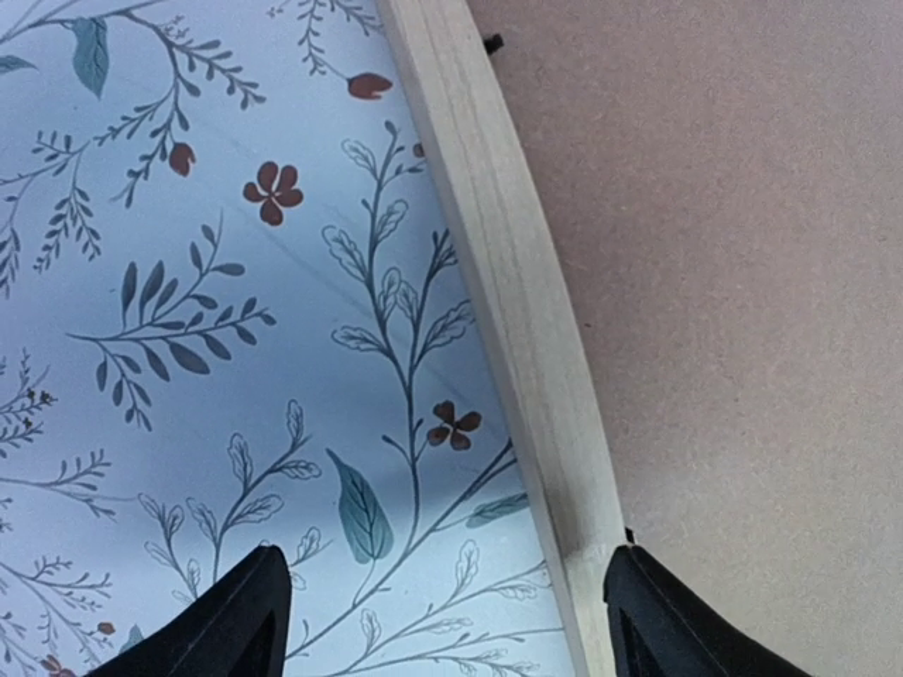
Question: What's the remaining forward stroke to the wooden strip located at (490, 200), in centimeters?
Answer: Something like 3.8 cm.

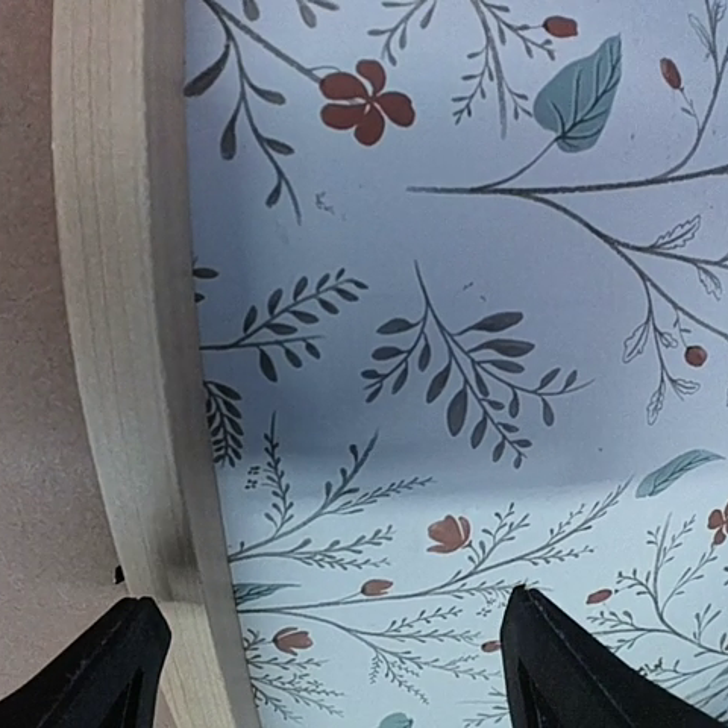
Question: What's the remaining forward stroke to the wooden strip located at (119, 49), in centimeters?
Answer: Something like 2.5 cm.

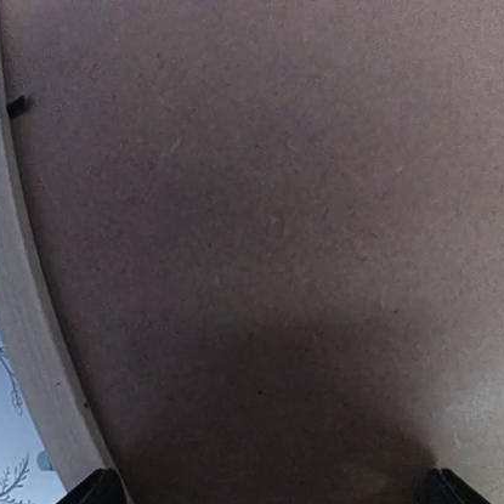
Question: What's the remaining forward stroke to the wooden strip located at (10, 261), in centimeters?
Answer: Something like 2.3 cm.

